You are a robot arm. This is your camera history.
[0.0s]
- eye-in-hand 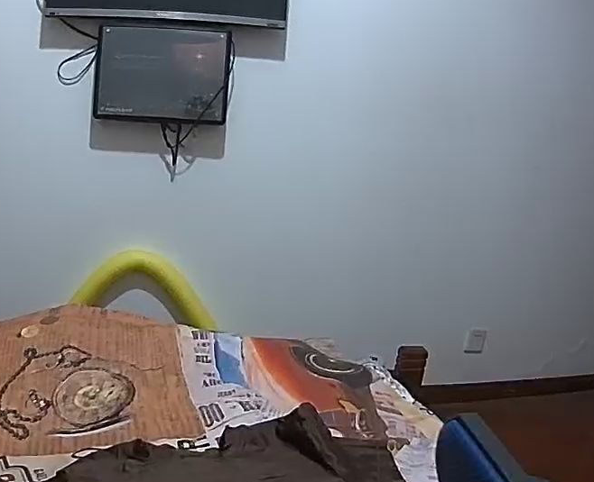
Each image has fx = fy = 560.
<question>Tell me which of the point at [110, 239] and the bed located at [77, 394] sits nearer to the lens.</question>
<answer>The closer one is the bed located at [77, 394].</answer>
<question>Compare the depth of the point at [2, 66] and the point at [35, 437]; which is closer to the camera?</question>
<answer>I'd say the point at [35, 437].</answer>
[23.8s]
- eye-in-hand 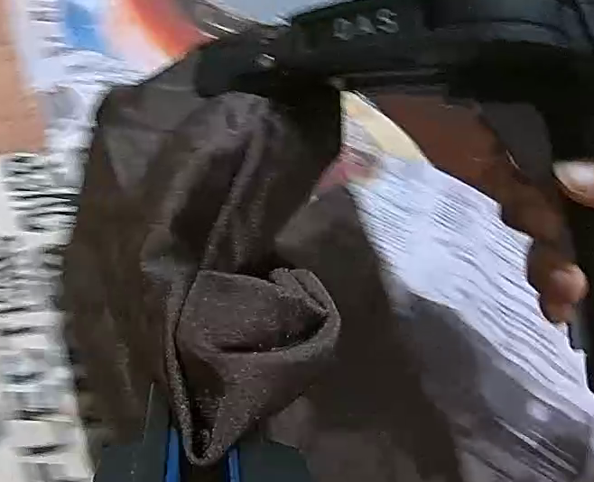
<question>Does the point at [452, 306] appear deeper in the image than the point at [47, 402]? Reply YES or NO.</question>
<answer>YES</answer>
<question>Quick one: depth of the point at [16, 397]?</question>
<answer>Roughly 0.22 meters.</answer>
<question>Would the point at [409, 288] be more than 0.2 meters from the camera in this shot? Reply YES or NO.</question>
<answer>YES</answer>
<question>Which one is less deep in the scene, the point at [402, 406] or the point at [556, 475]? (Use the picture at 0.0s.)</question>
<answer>It looks like the point at [402, 406] is nearer.</answer>
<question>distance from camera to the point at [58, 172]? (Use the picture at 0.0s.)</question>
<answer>Maybe 1.59 meters.</answer>
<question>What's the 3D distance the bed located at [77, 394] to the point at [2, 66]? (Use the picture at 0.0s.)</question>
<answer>About 1.20 meters apart.</answer>
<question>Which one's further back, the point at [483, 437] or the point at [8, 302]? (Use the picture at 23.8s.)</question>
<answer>Farther: the point at [483, 437]</answer>
